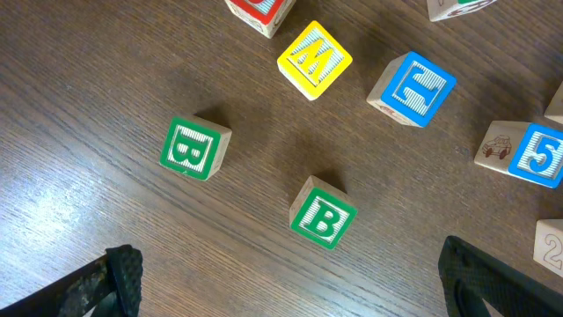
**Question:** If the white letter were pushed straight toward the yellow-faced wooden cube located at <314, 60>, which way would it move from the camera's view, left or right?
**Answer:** Left

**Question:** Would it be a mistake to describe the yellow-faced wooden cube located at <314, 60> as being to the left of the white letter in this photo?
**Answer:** No

